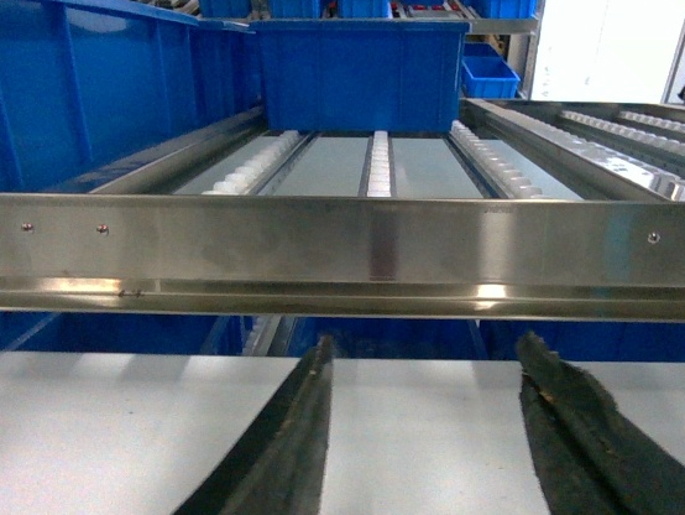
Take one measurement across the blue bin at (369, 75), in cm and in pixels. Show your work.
True span ≈ 31.8 cm
Edge pixels: (263, 74), (457, 76)
Span in pixels = √((457 - 263)² + (76 - 74)²) = 194 px
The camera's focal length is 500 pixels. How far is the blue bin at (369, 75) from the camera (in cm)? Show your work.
Depth = focal length · true span / span in pixels = 500 · 31.8 / 194 = 82.0 cm
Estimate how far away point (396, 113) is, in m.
0.843
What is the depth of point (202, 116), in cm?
78.0
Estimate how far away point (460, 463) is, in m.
0.367
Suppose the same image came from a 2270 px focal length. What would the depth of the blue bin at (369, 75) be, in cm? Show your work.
Depth = focal length · true span / span in pixels = 2270 · 31.8 / 194 = 372.1 cm
